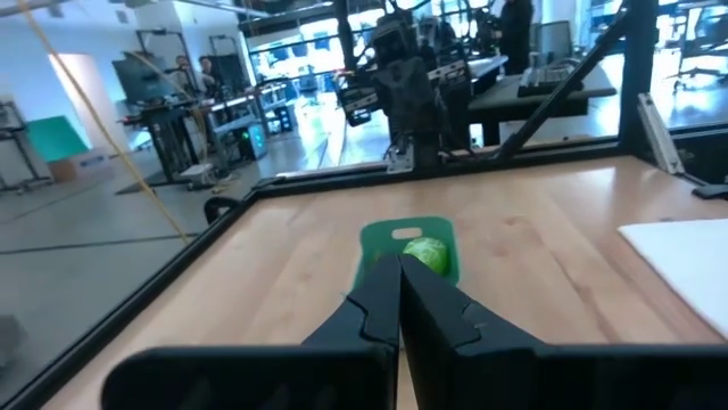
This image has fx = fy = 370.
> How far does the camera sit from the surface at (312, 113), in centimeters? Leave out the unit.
503.5
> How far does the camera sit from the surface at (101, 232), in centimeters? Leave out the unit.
329.8
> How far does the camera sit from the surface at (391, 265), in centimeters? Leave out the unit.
9.6
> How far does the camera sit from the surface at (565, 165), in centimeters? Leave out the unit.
65.8
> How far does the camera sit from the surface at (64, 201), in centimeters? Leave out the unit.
465.5
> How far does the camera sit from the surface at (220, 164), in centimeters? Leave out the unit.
423.1
